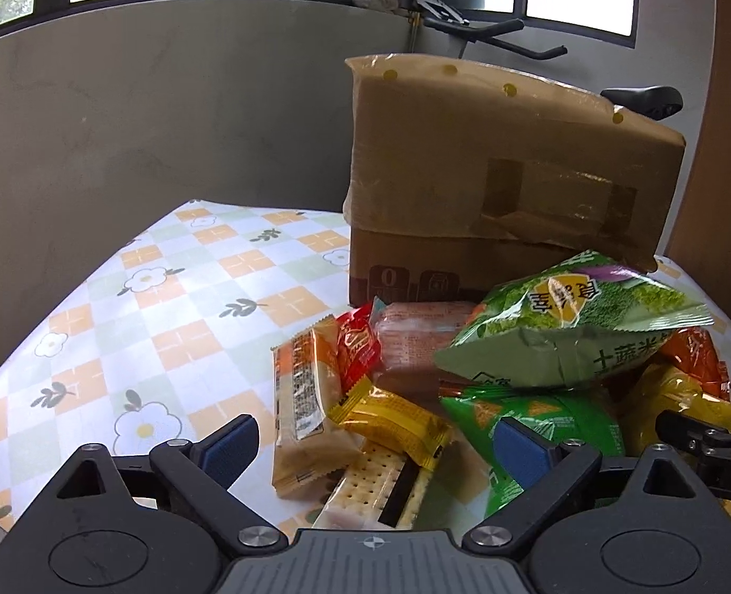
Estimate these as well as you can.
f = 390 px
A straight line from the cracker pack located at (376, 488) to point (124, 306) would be 32.2 cm long.
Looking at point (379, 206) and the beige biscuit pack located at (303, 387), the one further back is point (379, 206).
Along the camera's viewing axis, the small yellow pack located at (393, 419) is 22.1 cm out.
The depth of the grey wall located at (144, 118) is 87.8 cm.
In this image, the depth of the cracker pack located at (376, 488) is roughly 19.9 cm.
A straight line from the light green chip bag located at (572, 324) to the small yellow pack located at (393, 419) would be 11.4 cm long.
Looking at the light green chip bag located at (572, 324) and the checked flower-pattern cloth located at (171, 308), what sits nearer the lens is the light green chip bag.
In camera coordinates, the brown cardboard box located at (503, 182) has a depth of 28.7 cm.
